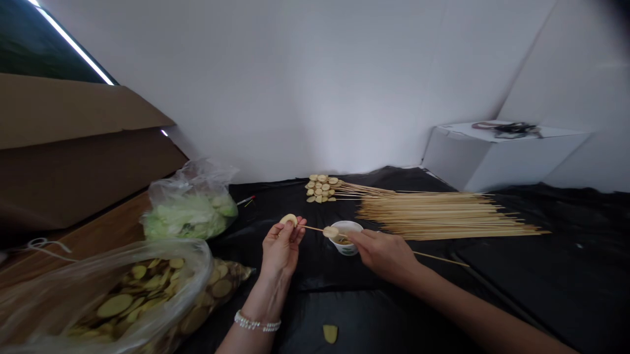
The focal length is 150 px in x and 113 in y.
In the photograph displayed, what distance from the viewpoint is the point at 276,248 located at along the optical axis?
27.3cm

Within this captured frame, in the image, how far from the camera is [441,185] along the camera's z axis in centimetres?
53.4

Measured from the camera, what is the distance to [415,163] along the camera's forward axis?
0.67 metres

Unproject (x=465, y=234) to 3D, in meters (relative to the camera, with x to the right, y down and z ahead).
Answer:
(0.330, 0.167, 0.349)

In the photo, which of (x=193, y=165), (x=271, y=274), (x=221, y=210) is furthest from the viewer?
(x=221, y=210)

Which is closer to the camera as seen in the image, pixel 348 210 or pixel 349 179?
pixel 348 210

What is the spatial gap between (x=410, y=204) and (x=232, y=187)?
2.432 feet

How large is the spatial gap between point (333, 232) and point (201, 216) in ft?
1.14

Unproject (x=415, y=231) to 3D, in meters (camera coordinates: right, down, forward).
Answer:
(0.233, 0.169, 0.378)

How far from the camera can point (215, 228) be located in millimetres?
422

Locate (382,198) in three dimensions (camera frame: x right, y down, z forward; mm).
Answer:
(201, 81, 496)

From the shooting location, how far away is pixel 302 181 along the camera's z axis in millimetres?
671

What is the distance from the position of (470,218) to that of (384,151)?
1.343 feet

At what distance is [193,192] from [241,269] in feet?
0.92

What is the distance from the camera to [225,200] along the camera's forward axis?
1.516 feet

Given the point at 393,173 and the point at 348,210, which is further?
the point at 393,173

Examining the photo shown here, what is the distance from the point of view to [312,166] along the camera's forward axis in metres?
0.67

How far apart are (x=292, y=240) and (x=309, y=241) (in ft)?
0.27

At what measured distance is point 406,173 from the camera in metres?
0.64

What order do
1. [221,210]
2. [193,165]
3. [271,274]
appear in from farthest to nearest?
[221,210] > [193,165] > [271,274]

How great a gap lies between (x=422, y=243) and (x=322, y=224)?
0.24 m

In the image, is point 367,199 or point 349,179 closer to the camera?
point 367,199

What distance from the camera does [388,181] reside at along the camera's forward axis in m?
0.61
